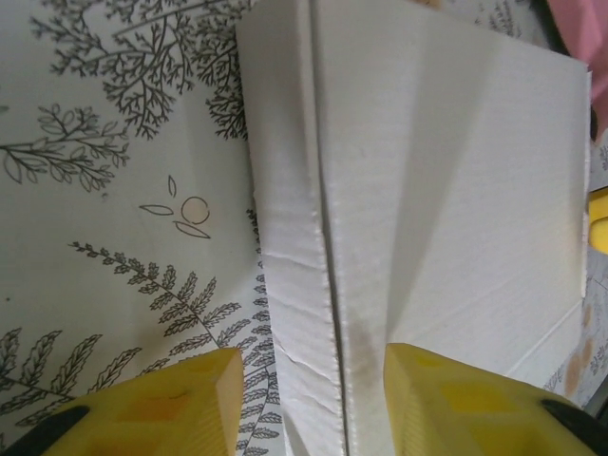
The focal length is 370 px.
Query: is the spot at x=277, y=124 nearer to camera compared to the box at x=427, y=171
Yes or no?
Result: yes
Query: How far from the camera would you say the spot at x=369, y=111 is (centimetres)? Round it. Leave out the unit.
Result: 9
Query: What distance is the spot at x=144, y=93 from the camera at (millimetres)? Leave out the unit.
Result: 86
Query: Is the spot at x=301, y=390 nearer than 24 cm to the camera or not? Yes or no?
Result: yes
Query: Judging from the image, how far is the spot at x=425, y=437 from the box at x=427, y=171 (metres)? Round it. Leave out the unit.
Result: 0.07
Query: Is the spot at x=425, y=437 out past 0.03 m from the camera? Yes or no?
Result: yes
